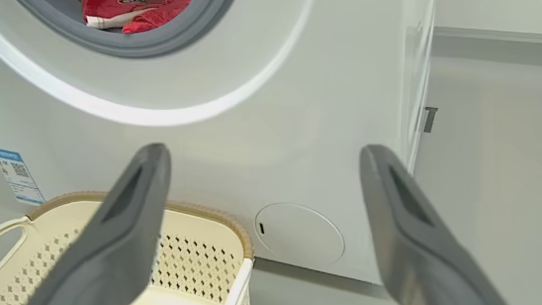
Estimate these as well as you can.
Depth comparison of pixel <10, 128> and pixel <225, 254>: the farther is pixel <10, 128>.
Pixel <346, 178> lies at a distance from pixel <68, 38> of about 34.7 centimetres.
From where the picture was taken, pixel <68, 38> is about 54.2 centimetres away.
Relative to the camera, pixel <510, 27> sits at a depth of 96.4 centimetres.
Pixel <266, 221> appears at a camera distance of 58.9 centimetres.
